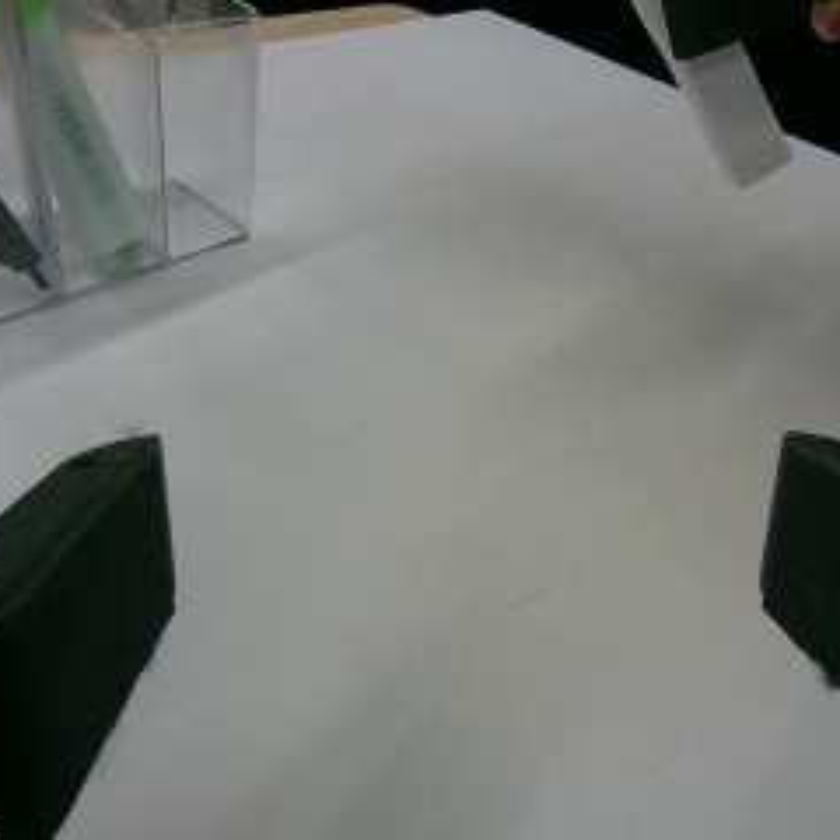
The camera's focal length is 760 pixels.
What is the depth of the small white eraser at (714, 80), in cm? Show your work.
True size ≈ 2.2 cm
Opposite edges: (686, 96), (747, 63)
Size in the image = √((747 − 686)² + (96 − 63)²) = 69 px
Distance = focal length × true size ÷ size in the image = 760 × 2.2 ÷ 69 = 24.2 cm
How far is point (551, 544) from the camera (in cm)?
21.9
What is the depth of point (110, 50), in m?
0.22
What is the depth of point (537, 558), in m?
0.21
